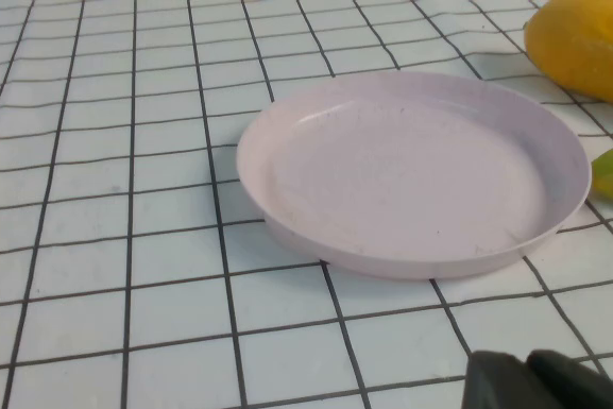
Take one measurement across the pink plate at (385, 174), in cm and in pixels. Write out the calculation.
Real size ≈ 17.7 cm
Edges: (239, 175), (590, 175)
Size in the image = 590 − 239 = 351 px
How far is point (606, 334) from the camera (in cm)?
27.1
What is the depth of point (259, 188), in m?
0.347
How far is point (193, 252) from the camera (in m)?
0.325
